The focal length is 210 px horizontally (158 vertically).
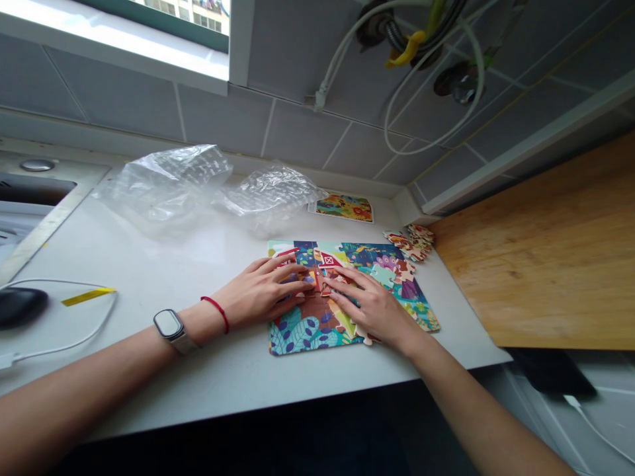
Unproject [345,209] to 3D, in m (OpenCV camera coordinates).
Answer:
(0.071, -0.096, 0.520)

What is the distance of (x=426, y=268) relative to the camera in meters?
0.491

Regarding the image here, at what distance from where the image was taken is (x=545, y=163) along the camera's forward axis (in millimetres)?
394

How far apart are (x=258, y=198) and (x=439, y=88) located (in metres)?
0.396

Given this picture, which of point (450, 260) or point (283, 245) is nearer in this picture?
point (283, 245)

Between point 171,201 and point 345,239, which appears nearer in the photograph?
point 171,201

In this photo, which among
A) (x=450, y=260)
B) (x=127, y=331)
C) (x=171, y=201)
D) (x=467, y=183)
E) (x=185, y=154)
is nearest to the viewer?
(x=127, y=331)

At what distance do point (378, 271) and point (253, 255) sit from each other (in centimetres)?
25.4

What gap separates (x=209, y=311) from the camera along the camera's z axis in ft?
0.798

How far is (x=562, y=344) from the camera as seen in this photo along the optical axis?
0.357 metres

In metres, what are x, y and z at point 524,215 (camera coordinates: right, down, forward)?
(0.397, -0.058, 0.413)

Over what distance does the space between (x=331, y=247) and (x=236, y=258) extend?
18.6cm

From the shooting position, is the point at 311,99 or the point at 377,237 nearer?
the point at 311,99

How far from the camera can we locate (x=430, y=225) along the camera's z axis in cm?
57.0

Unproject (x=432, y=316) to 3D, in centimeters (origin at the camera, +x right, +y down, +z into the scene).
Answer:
(21.7, 19.6, 40.9)

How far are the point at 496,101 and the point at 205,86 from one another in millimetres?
510

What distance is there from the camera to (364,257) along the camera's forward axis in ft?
1.465

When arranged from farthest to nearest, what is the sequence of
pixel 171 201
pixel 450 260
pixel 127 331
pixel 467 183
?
pixel 450 260 > pixel 467 183 > pixel 171 201 > pixel 127 331

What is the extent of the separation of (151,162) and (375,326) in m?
0.450

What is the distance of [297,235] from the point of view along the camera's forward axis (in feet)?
1.389

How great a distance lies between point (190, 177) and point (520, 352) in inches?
33.56

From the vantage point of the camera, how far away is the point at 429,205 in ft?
1.706

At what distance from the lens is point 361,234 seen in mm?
490
